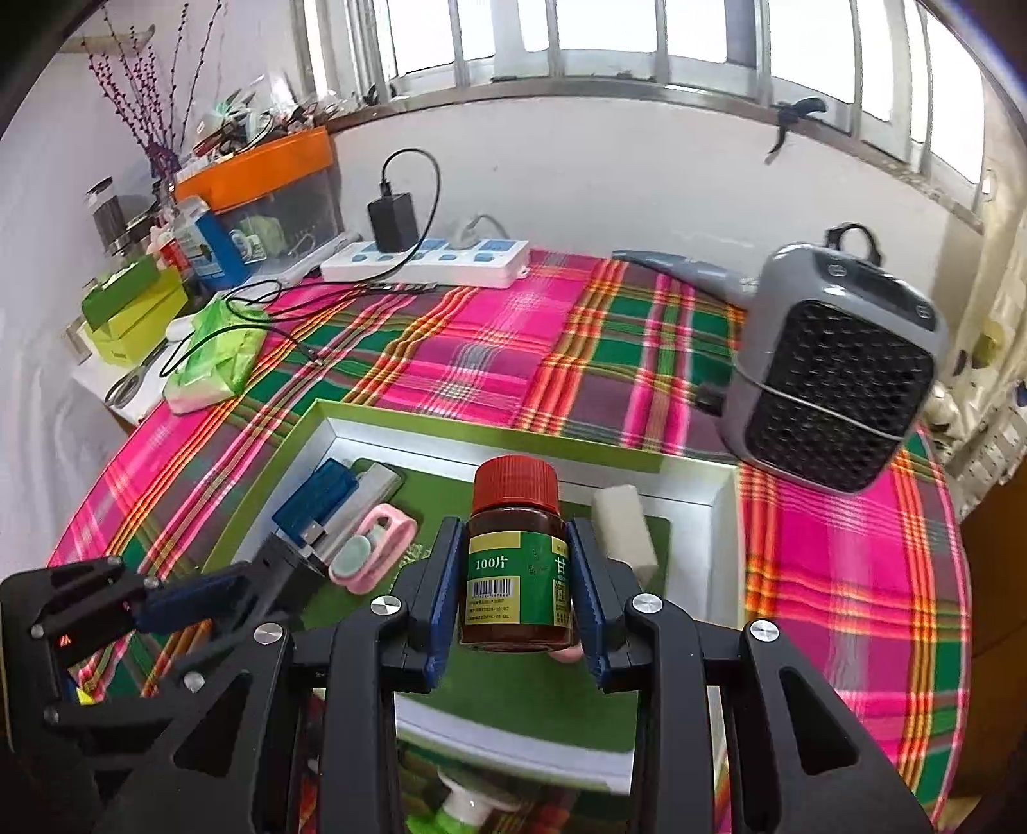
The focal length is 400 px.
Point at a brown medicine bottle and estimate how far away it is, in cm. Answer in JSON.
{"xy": [515, 592], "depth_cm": 9.3}
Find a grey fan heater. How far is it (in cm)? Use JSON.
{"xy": [839, 357], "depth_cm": 13.2}
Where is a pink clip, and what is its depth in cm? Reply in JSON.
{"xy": [390, 531], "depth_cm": 17.5}
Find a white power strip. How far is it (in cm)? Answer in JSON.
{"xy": [493, 262], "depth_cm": 36.1}
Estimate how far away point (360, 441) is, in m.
0.24
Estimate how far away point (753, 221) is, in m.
0.40
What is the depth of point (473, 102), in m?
0.41
